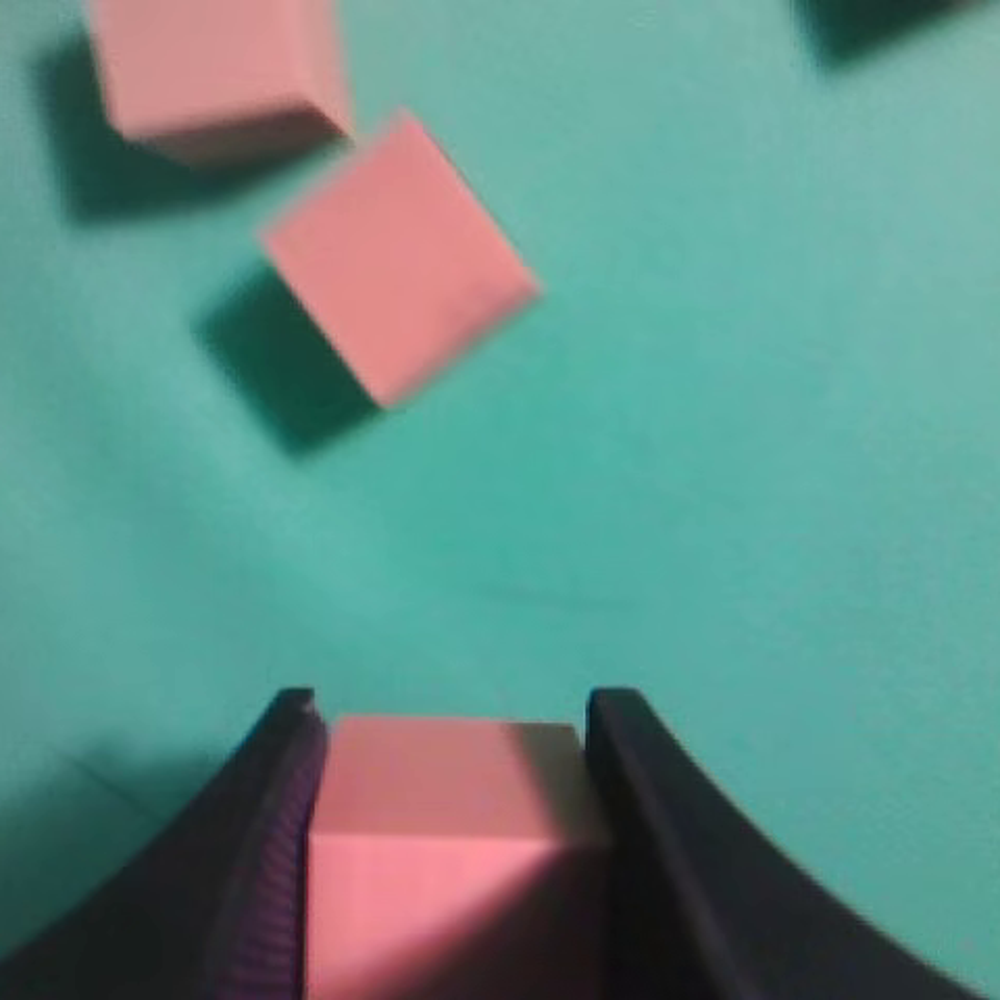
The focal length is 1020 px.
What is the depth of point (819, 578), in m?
0.18
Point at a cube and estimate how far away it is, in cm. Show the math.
Pixel: (459, 834)
Edges: (309, 857), (605, 864)
Size in pixels = √((605 - 309)² + (864 - 857)²) = 296 px
Physical size ≈ 2.8 cm
Distance = focal length × physical size / size in pixels = 1020 × 2.8 / 296 = 9.6 cm
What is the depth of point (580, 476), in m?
0.18
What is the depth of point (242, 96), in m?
0.15
